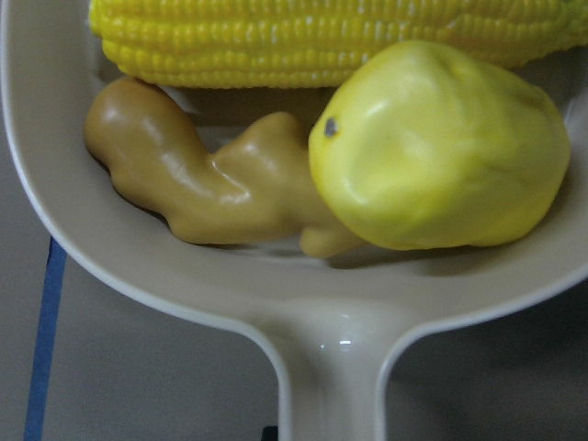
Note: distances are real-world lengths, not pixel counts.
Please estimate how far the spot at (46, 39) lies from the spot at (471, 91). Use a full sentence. The Euclidean distance from the spot at (46, 39) to the spot at (471, 91) measures 15.2 cm.
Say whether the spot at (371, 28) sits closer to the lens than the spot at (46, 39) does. yes
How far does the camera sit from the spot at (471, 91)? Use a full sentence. The camera is separated from the spot at (471, 91) by 11.9 cm.
